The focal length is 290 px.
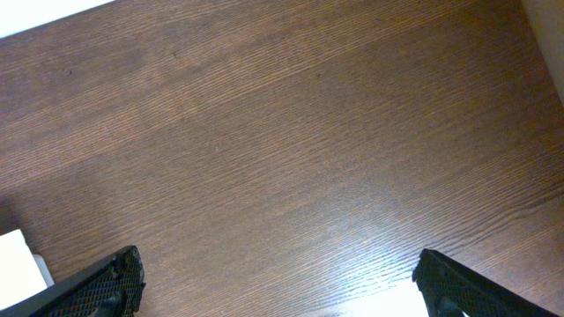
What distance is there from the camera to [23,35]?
30.6 centimetres

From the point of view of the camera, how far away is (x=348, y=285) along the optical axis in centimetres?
32.3

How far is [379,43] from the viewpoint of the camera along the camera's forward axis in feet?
1.118

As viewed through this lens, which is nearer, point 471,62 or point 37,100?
point 37,100

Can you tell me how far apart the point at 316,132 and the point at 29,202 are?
1.040 feet

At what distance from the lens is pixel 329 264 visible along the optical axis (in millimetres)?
323

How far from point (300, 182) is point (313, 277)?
0.108 metres

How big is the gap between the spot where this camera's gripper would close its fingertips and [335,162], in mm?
244

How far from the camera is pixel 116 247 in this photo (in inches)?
11.95

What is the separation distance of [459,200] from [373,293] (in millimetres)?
152

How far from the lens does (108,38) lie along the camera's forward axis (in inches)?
12.33

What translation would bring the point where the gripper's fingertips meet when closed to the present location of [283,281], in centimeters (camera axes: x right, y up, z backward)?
(0.5, -10.3, -22.2)

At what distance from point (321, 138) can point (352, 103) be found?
57mm

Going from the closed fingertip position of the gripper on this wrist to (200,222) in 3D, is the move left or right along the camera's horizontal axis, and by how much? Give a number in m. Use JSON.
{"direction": "left", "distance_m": 0.086}

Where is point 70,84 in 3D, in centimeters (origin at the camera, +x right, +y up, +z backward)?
(-22.6, 8.0, -30.8)

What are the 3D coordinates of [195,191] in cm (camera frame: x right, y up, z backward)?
(-9.2, -3.7, -31.3)

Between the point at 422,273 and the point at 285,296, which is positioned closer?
the point at 422,273

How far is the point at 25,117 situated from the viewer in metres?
0.302

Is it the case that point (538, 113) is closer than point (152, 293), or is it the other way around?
point (152, 293)

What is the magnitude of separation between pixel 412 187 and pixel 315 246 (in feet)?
0.439

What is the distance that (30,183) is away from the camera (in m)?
0.299

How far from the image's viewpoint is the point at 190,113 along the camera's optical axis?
317mm

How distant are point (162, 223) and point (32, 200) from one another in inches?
5.40

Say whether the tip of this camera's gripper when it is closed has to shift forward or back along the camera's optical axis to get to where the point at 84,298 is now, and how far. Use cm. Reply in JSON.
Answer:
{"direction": "back", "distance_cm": 2.8}

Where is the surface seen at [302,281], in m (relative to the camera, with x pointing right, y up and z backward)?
(0.026, -0.139, -0.319)

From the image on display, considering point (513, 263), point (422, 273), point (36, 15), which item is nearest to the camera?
point (422, 273)

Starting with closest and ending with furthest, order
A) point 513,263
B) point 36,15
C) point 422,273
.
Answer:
point 422,273 < point 36,15 < point 513,263
